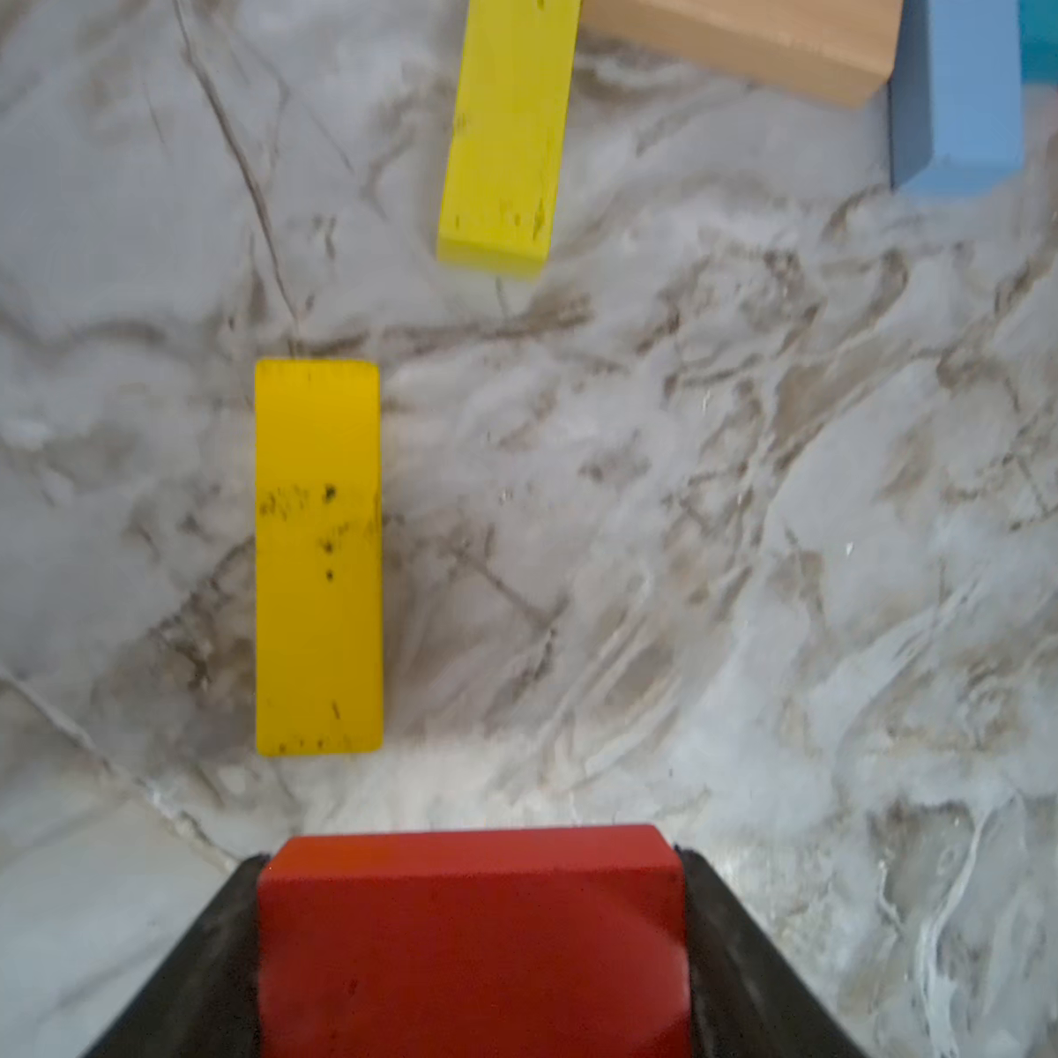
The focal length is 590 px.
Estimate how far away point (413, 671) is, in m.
0.159
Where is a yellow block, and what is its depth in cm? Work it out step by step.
Pixel: (318, 556)
Edges: (256, 557), (382, 556)
Size in pixels = √((382 − 256)² + (557 − 556)²) = 126 px
True size ≈ 3.0 cm
Distance = focal length × true size / size in pixels = 590 × 3.0 / 126 = 14.0 cm
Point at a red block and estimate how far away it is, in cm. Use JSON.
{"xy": [468, 943], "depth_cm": 7.9}
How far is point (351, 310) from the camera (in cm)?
16.0
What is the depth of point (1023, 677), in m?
0.181
